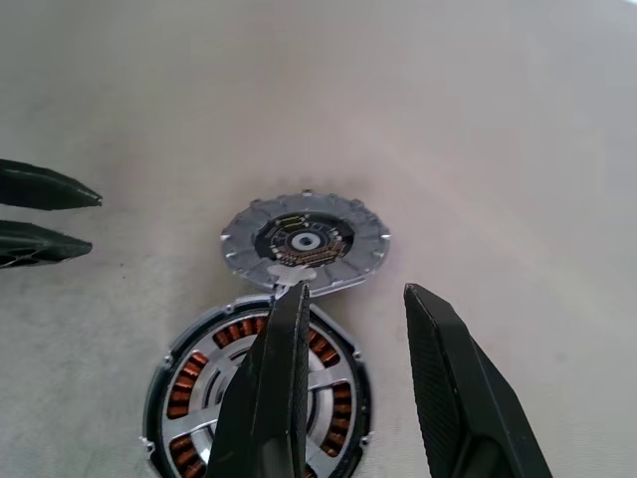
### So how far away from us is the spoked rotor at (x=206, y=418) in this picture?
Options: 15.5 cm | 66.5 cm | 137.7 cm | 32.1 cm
15.5 cm

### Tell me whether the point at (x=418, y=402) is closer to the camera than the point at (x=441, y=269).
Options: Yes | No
Yes

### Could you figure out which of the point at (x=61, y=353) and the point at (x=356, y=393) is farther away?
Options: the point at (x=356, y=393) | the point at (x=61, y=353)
the point at (x=61, y=353)

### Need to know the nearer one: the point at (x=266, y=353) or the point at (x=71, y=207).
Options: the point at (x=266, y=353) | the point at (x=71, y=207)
the point at (x=266, y=353)

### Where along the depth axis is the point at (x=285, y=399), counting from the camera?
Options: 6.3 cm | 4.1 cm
6.3 cm

